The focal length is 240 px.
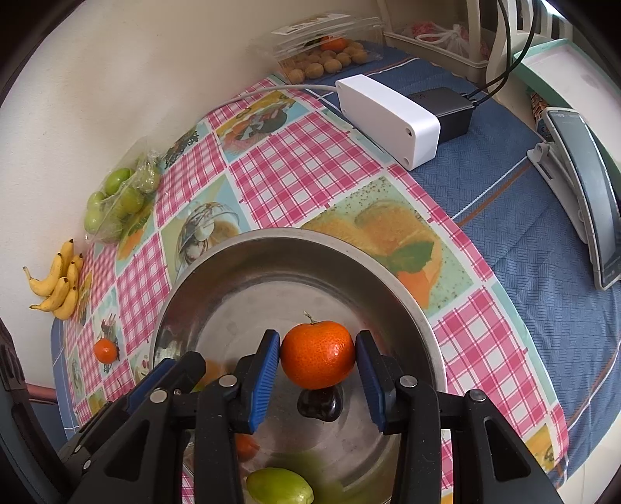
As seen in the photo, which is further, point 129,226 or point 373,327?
point 129,226

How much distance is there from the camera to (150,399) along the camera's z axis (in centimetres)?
6.2

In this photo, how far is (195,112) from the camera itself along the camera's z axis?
31.4 cm

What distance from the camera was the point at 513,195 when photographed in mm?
145

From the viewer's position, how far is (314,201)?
0.654 ft

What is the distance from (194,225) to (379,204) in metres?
0.20

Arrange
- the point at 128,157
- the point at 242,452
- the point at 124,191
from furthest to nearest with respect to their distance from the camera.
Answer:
the point at 128,157 → the point at 124,191 → the point at 242,452

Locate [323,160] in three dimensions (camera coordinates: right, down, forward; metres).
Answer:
(0.008, -0.108, 0.210)

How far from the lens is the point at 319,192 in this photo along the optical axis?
0.20m

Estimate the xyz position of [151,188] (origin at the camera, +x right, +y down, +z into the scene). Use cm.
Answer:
(-24.9, -13.0, 28.5)

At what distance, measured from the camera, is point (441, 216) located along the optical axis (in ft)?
0.53

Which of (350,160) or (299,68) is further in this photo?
(299,68)

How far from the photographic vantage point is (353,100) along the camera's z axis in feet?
0.60

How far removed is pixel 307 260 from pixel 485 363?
0.15m

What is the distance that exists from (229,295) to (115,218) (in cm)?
27.9

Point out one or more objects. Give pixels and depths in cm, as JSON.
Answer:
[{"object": "steel bowl", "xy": [408, 310], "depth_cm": 12.2}, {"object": "dark cherry", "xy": [319, 403], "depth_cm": 12.9}, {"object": "mandarin", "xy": [317, 355], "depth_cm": 10.8}]

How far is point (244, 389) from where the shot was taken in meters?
0.07

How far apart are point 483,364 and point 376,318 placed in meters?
0.09
